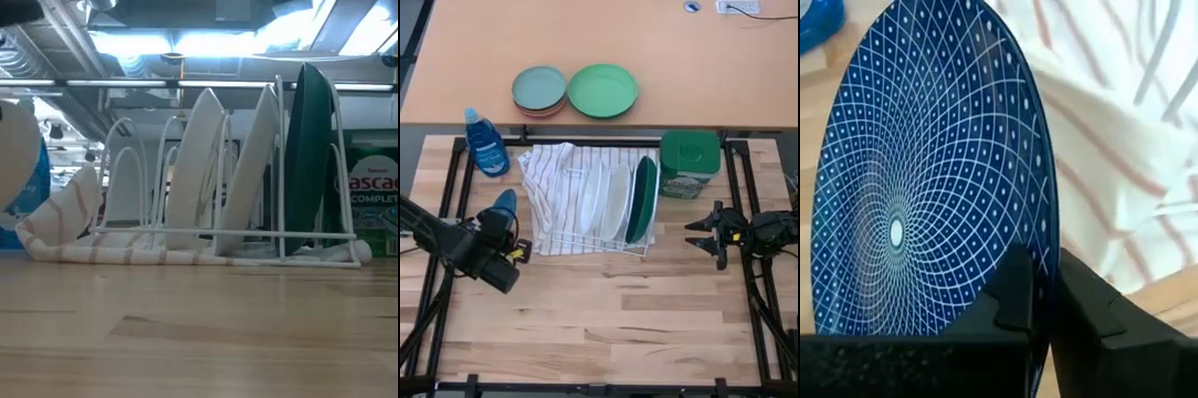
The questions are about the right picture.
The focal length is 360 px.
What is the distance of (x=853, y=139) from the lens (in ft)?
0.62

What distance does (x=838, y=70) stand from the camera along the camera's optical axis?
295 mm

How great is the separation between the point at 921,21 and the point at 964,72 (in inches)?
1.42

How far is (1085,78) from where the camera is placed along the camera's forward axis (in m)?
0.29

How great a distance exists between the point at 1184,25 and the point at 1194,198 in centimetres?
16.0

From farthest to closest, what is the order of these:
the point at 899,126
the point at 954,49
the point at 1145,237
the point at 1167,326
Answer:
1. the point at 1145,237
2. the point at 899,126
3. the point at 954,49
4. the point at 1167,326

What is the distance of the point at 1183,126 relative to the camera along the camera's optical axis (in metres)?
0.28

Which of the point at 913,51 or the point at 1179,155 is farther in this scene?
the point at 1179,155

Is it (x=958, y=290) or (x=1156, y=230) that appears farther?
(x=1156, y=230)

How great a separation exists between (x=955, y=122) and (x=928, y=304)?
0.07m

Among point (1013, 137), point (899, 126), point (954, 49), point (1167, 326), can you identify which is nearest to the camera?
point (1167, 326)

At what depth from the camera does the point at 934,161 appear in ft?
0.50

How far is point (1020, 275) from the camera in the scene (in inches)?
3.21

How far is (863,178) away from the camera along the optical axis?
0.19 metres

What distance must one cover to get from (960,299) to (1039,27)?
25.1 centimetres

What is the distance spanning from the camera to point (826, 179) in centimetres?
20.1

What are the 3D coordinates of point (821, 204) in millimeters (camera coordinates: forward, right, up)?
(202, -102, -3)

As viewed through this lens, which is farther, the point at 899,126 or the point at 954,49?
the point at 899,126

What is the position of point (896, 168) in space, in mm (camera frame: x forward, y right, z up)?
(172, -49, 15)

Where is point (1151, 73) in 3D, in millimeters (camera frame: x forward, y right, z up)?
(298, 127, 104)

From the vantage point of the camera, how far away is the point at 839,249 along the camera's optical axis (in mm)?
196

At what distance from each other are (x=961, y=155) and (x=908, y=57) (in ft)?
0.18

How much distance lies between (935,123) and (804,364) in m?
0.13
